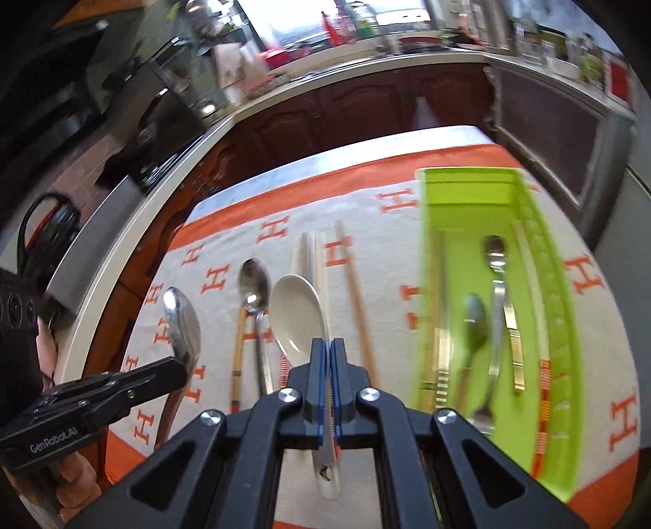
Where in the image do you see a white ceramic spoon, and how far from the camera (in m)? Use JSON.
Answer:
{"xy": [299, 317], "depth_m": 0.143}

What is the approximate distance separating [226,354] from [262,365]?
0.051m

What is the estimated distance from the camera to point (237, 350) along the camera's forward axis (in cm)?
24.1

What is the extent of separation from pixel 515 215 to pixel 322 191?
268 mm

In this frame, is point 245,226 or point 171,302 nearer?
point 171,302

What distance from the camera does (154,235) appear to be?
0.485 metres

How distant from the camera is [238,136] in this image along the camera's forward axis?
87.9cm

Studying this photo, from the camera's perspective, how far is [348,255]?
26.5 cm

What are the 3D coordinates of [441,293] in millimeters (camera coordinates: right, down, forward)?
(97, 11, 195)

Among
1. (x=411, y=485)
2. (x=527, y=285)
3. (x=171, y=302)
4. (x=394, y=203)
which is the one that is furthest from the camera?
(x=394, y=203)

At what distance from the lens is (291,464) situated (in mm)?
157

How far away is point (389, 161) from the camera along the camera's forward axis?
0.349 meters

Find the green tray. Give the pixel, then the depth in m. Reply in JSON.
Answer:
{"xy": [468, 191], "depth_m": 0.233}

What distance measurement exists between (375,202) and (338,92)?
30.02 inches

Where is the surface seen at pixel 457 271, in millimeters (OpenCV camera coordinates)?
(119, -9, 204)

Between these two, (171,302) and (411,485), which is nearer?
(411,485)

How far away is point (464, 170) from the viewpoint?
0.717ft

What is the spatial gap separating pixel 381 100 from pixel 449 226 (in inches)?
32.74

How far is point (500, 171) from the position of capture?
0.660ft
